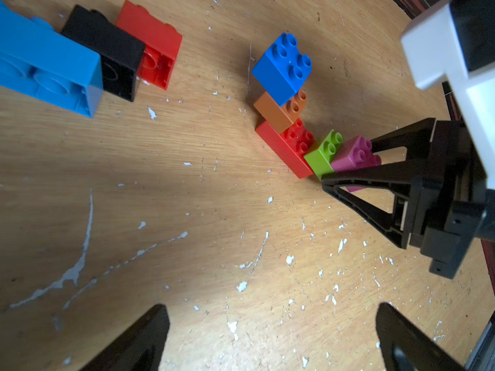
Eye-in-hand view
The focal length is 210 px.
[request] What width must the gripper clear to close on the blue brick @ [282, 70], in cm? Round it. Number only.
[reply] 3
[request] In this picture, how far from the camera is the blue brick @ [282, 70], in cm? Round it. Number only.
[reply] 15
[request] How far back from the lens is the orange brick @ [280, 116], in cm? Round it. Number only.
[reply] 17
